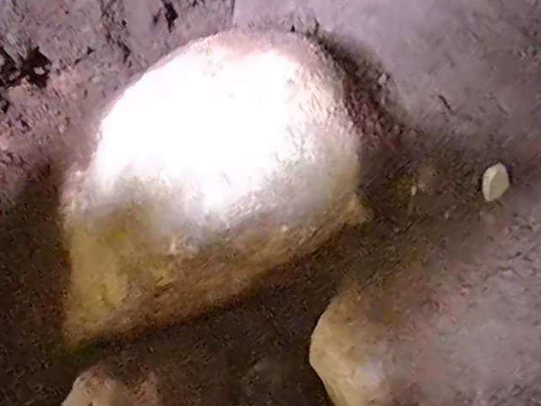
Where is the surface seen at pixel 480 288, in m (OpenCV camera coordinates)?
(0.161, 0.066, 0.424)

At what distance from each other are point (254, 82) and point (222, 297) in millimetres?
196

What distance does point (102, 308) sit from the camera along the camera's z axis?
477 millimetres

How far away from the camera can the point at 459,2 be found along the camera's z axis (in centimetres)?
47.5

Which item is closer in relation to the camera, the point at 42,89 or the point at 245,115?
the point at 245,115

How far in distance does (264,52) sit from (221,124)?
2.95 inches

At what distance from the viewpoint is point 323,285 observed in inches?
19.50

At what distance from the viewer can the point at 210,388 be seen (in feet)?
1.584

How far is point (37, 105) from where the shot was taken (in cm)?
57.8

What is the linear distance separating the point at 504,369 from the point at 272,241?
194 mm

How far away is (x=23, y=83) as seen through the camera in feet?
1.815

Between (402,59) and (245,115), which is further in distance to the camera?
(402,59)

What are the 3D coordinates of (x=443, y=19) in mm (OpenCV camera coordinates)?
(149, -159, 489)

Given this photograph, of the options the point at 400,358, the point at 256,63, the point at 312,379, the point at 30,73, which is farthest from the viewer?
the point at 30,73

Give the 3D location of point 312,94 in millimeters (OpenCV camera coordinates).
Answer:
(32, -84, 424)

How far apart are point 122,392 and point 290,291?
179 millimetres

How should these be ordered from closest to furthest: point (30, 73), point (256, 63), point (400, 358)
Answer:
1. point (400, 358)
2. point (256, 63)
3. point (30, 73)

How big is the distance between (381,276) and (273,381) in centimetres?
14.6

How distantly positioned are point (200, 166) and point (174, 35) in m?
0.212

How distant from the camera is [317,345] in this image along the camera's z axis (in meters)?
0.432

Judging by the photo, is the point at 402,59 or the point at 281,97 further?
the point at 402,59

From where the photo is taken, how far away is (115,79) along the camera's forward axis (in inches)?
23.00

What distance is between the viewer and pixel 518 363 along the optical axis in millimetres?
390
